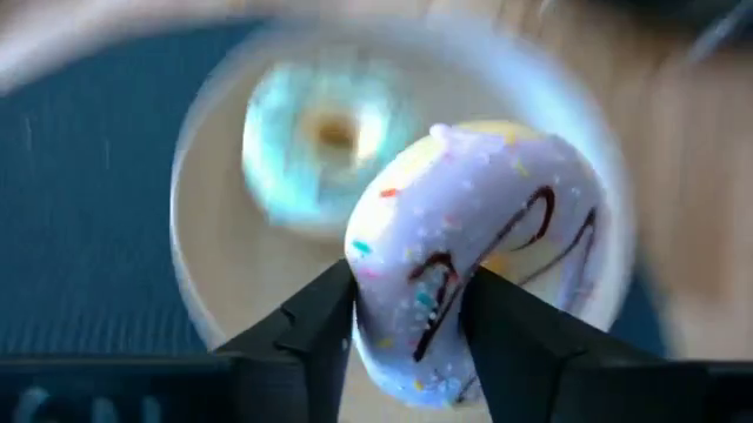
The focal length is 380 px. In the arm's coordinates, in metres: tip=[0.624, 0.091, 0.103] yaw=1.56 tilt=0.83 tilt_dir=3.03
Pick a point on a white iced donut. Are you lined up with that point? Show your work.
White iced donut: at (471, 235)
Where the gripper would land if lowered straight down: (414, 280)
Offset right in the image ≈ 0.007 m
Offset up in the image ≈ 0.001 m
Image right, in the arm's axes = (cos(yaw), sin(yaw)) = (cos(1.56), sin(1.56)) = (0.011, 1.000)
Image up, in the arm's axes = (-sin(yaw), cos(yaw)) = (-1.000, 0.011)
Move = offset right * image right + offset up * image up = 0.007 * (0.011, 1.000) + 0.001 * (-1.000, 0.011) = (-0.001, 0.007) m
Target = tip + move = (0.624, 0.091) + (-0.001, 0.007) = (0.623, 0.098) m
Length of the move = sqrt((-0.001)^2 + 0.007^2) = 0.007 m
Lined up (within 0.02 m)? 0.007 < 0.02, so yes
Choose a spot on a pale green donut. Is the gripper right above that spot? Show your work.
Pale green donut: at (308, 147)
Where the gripper would land if lowered straight down: (414, 280)
Offset right in the image ≈ -0.038 m
Offset up in the image ≈ 0.065 m
Image right, in the arm's axes = (cos(yaw), sin(yaw)) = (cos(1.56), sin(1.56)) = (0.011, 1.000)
Image up, in the arm's axes = (-sin(yaw), cos(yaw)) = (-1.000, 0.011)
Move = offset right * image right + offset up * image up = -0.038 * (0.011, 1.000) + 0.065 * (-1.000, 0.011) = (-0.065, -0.037) m
Target = tip + move = (0.624, 0.091) + (-0.065, -0.037) = (0.559, 0.054) m
Length of the move = sqrt((-0.065)^2 + (-0.037)^2) = 0.075 m
Lined up (within 0.02 m)? 0.075 >= 0.02, so no
